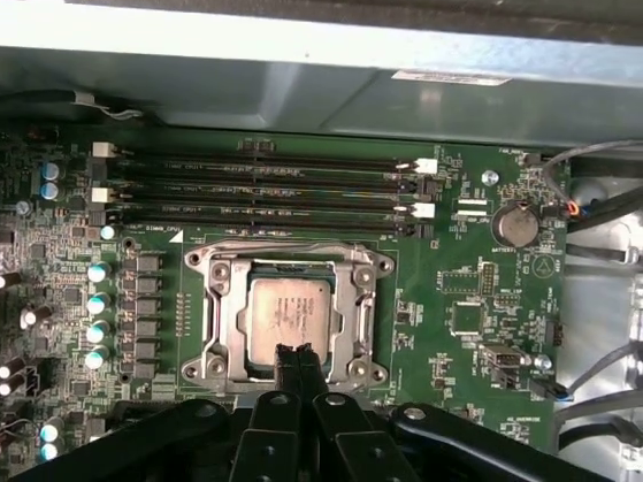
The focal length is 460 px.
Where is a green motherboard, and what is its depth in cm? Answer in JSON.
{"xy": [408, 258], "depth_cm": 23.3}
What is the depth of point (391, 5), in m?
0.074
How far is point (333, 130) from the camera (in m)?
0.219
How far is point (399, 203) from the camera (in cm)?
22.7
